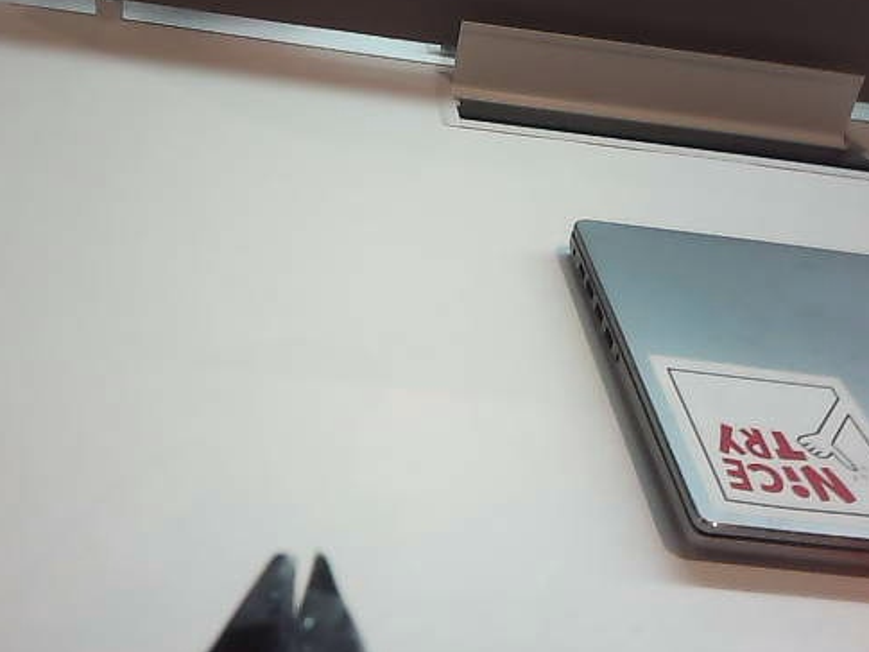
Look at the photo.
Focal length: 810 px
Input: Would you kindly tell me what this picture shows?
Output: It shows a closed laptop with a sticker on its lid lying on a white surface, with the dark tips of a gripper at the bottom edge.
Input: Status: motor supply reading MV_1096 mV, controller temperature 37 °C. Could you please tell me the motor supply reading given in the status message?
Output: The motor supply reading is MV_1096 mV.
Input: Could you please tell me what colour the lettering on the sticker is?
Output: The lettering is red.
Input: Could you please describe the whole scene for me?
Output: A closed laptop with a sticker on its lid rests on a plain white surface, partly cut off by the right edge of the photo. A beige, flap-like piece sits over a dark opening at the top right. The dark tips of a gripper are visible at the bottom.
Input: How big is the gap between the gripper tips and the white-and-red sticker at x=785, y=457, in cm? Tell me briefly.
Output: Close to 29.5 cm.
